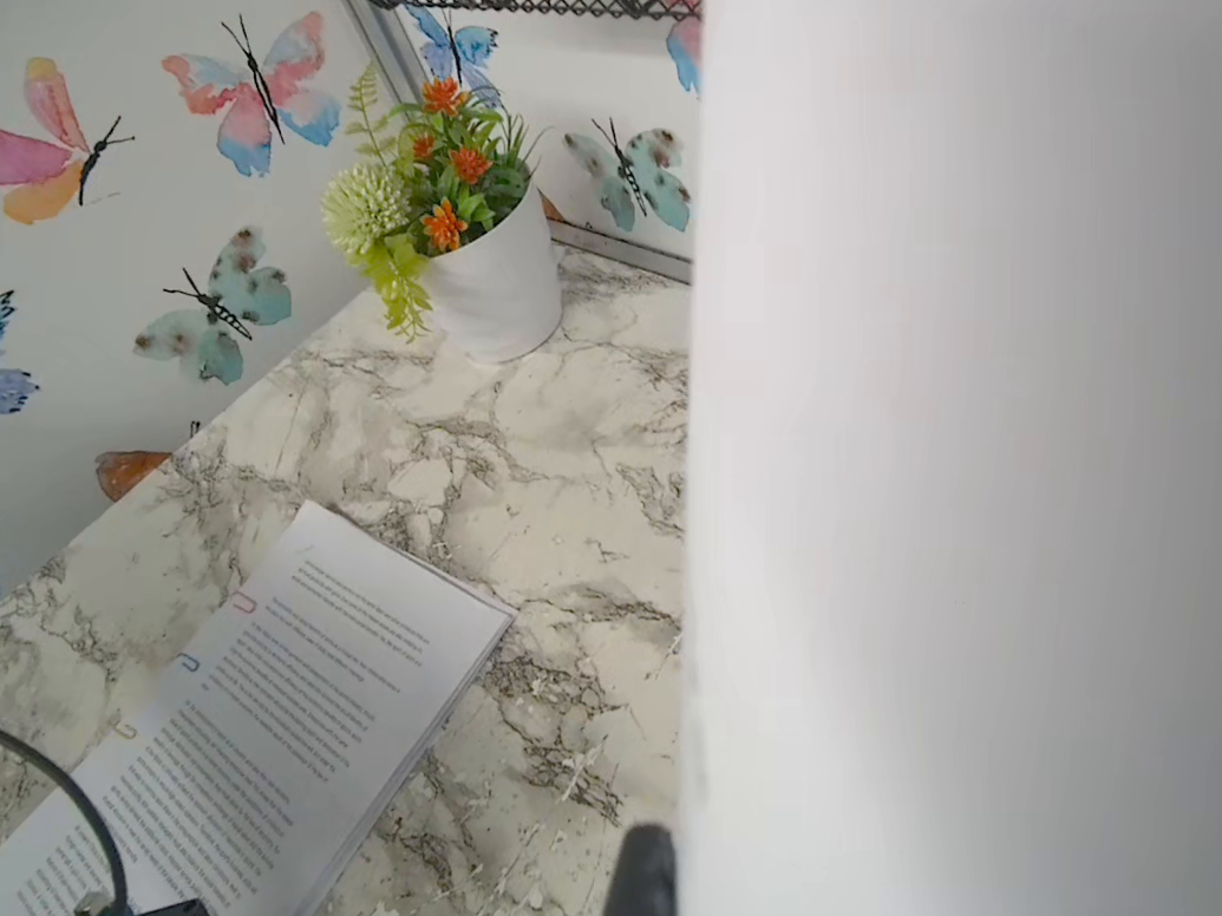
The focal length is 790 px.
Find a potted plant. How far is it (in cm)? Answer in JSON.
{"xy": [433, 215], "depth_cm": 55.6}
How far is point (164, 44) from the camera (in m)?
0.663
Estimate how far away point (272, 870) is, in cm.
42.5
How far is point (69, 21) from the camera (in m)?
0.617
